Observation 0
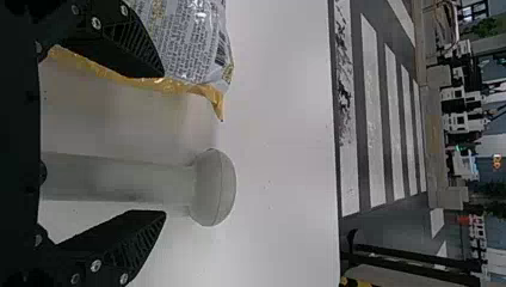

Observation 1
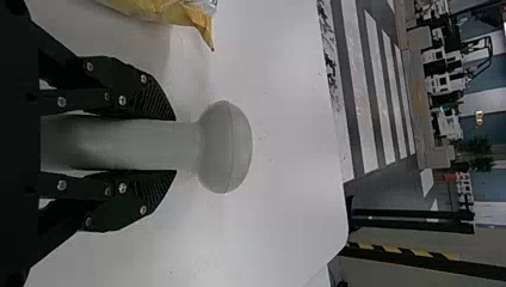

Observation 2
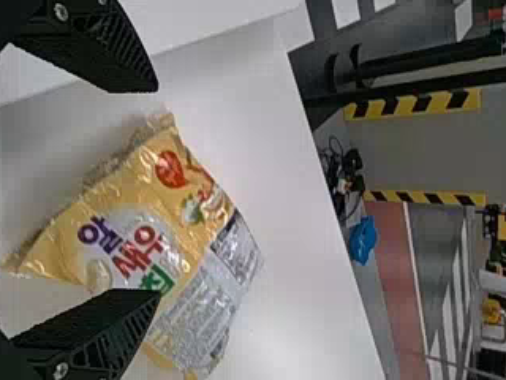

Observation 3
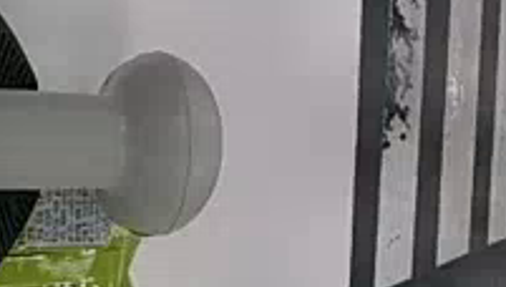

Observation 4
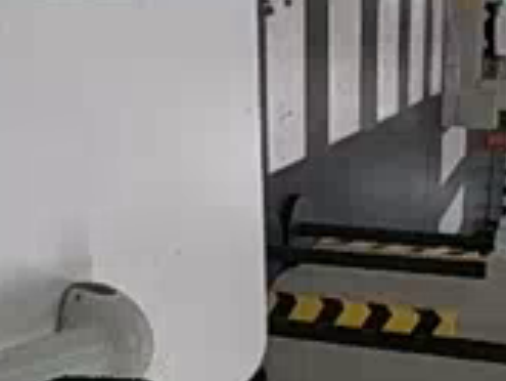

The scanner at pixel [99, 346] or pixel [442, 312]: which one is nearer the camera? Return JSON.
{"result": "scanner at pixel [99, 346]"}
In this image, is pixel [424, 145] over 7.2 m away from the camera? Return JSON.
{"result": false}
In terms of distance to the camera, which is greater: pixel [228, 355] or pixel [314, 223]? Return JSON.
{"result": "pixel [314, 223]"}
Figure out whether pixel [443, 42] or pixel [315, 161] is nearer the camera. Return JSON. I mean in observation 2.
{"result": "pixel [315, 161]"}
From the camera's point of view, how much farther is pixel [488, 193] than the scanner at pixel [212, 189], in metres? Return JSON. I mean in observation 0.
{"result_m": 10.60}
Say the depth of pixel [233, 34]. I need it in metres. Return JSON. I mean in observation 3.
{"result_m": 0.41}
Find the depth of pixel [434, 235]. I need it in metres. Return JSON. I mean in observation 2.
{"result_m": 4.37}
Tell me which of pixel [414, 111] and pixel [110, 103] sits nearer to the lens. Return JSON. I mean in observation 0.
{"result": "pixel [110, 103]"}
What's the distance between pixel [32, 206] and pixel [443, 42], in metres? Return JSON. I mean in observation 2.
{"result_m": 5.53}
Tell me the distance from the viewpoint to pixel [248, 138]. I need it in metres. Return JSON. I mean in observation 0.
{"result_m": 0.34}
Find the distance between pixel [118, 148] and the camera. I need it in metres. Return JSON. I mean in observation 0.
{"result_m": 0.22}
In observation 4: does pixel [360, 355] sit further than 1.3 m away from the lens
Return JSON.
{"result": true}
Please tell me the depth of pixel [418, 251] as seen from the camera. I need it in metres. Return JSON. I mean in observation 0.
{"result_m": 4.36}
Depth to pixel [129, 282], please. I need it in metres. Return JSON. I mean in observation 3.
{"result_m": 0.29}
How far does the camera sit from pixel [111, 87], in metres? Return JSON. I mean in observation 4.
{"result_m": 0.55}
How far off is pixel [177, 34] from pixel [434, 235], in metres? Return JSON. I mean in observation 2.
{"result_m": 4.81}
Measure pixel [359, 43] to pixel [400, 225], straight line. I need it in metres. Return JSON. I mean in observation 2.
{"result_m": 1.78}
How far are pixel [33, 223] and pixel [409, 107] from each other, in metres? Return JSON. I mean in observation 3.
{"result_m": 2.51}
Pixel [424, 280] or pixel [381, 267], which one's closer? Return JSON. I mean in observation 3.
{"result": "pixel [381, 267]"}
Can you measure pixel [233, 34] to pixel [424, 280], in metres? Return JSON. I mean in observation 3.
{"result_m": 2.72}
